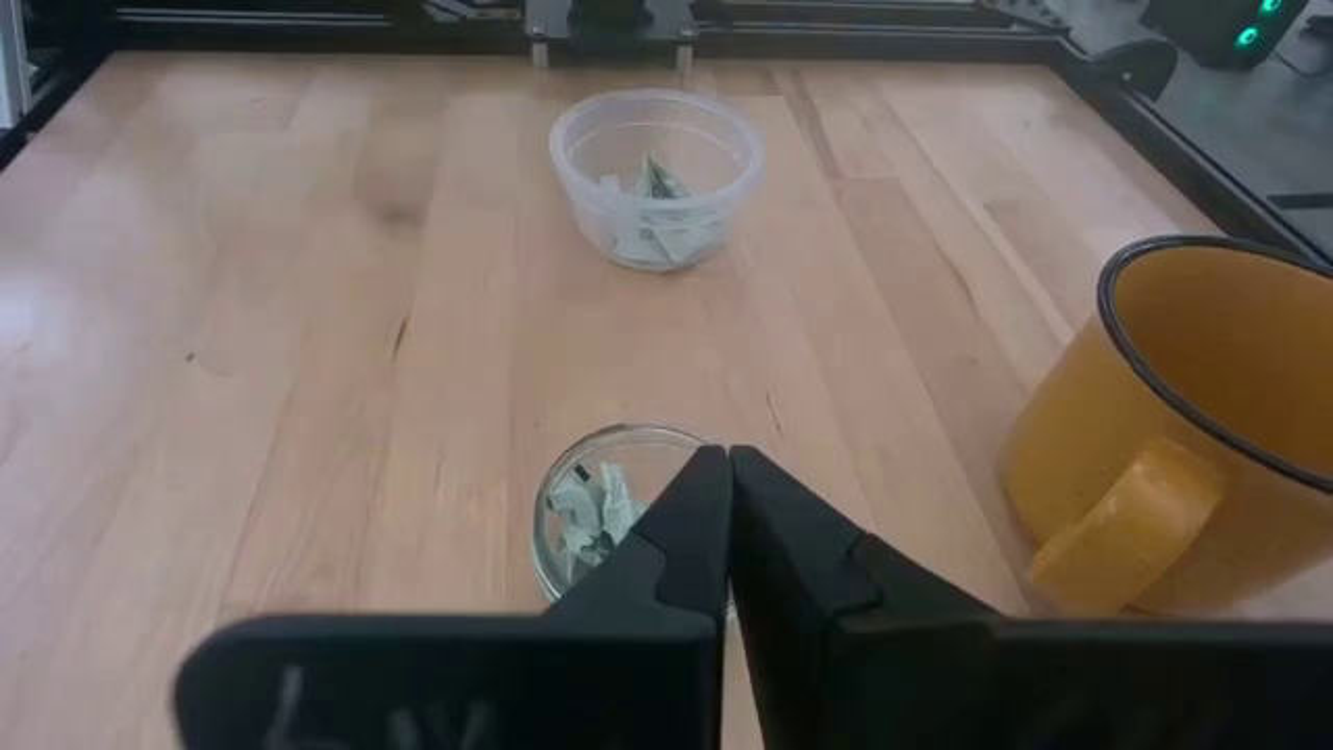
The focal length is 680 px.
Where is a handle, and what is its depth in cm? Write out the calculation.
Position in the image: (1104, 559)
Edges: (1057, 603), (1206, 460)
Apparent size = sqrt((1206 - 1057)^2 + (603 - 460)^2) = 207 px
True size ≈ 6.2 cm
Depth = focal length * true size / apparent size = 680 * 6.2 / 207 = 20.4 cm
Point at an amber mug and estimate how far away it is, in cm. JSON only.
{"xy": [1169, 461], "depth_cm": 18.6}
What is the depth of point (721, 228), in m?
0.339
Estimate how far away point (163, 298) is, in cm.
30.8
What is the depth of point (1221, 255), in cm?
23.6
